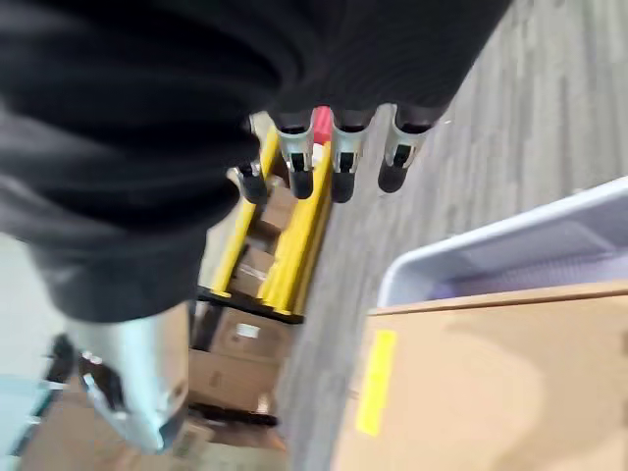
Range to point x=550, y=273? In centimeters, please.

around 33.9cm

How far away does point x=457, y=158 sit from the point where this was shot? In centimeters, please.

around 112.2cm

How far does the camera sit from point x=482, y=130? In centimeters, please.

around 106.5cm

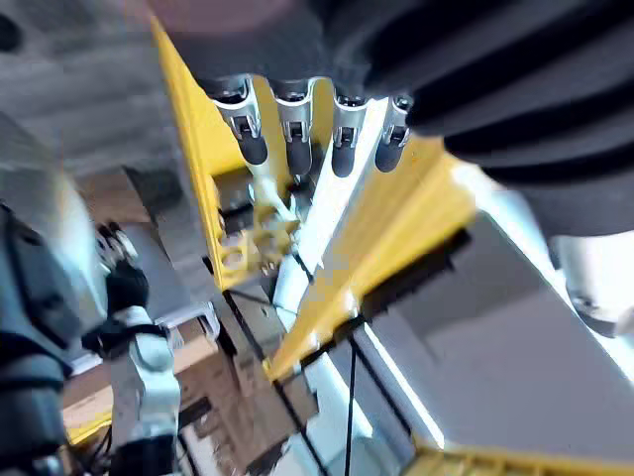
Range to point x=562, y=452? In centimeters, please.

around 126.3cm

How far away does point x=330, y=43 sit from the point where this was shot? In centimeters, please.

around 6.7cm

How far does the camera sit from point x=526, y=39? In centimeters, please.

around 6.3cm

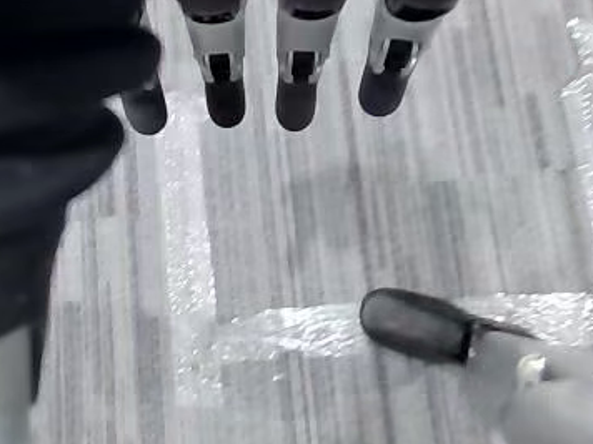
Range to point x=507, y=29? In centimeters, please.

around 68.0cm

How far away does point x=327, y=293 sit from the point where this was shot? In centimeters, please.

around 63.7cm

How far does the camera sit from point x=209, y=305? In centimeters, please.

around 62.9cm

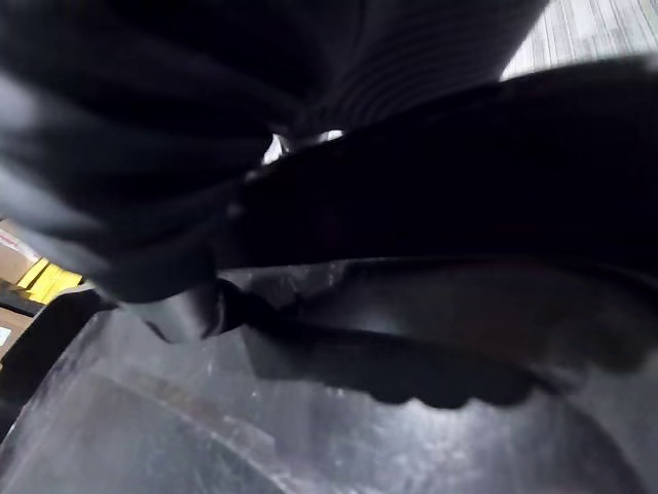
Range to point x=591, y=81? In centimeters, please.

around 5.8cm

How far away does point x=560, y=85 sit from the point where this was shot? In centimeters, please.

around 6.0cm

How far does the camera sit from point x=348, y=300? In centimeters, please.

around 11.3cm

